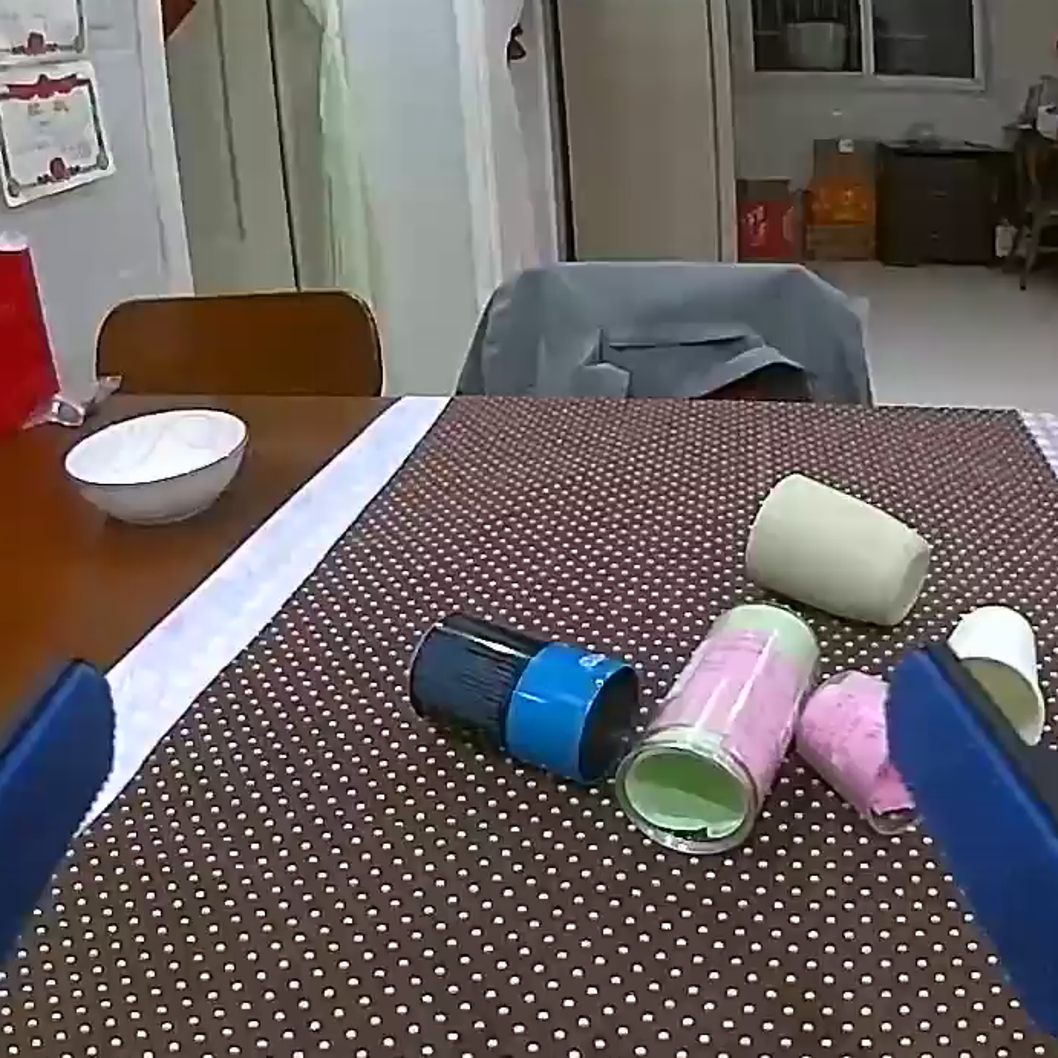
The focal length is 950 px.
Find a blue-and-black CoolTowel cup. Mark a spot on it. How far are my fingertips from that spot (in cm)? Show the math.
Where the fingertips would meet: at (492, 641), depth ≈ 13.1 cm
Blue-and-black CoolTowel cup: at (550, 705), depth ≈ 43.4 cm
Forward = object depth - fingertip depth = 43.4 - 13.1 = 30.3 cm
Right of the fingertips ≈ 2.7 cm
Down from the fingertips ≈ 11.3 cm
Total distance = √(forward² + right² + down²) = √(30.3² + 2.7² + 11.3²) = 32.5 cm
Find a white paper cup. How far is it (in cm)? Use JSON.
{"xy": [992, 642], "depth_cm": 43.4}
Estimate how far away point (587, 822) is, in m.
0.429
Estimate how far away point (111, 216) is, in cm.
155.1
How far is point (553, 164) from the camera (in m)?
3.811
